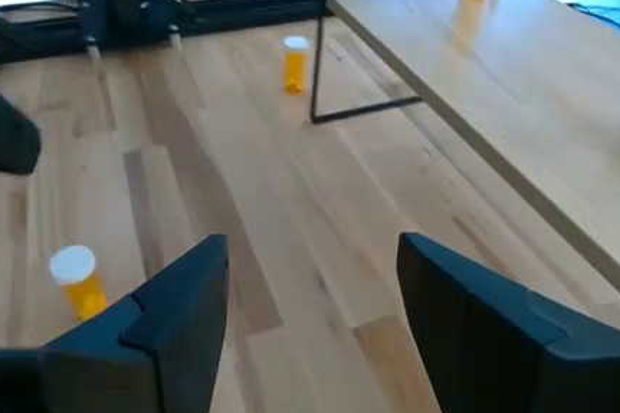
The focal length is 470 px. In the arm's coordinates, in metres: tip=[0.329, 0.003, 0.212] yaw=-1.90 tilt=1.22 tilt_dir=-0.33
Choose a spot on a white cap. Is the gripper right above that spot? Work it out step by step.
White cap: pixel (74, 259)
Where the gripper would land: below the picture
Offset right in the picture ≈ -0.140 m
Offset up in the picture ≈ 0.117 m
Picture right, in the arm's axes = (cos(yaw), sin(yaw)) = (cos(-1.90), sin(-1.90)) = (-0.323, -0.946)
Picture up, in the arm's axes = (-sin(yaw), cos(yaw)) = (0.946, -0.323)
Move = offset right × picture right + offset up × picture up = -0.140 × (-0.323, -0.946) + 0.117 × (0.946, -0.323) = (0.156, 0.095) m
Target = tip + move = (0.329, 0.003) + (0.156, 0.095) = (0.485, 0.098) m
Length of the move = √(0.156² + 0.095²) = 0.183 m
Lined up (within 0.02 m)? 0.183 ≥ 0.02, so no
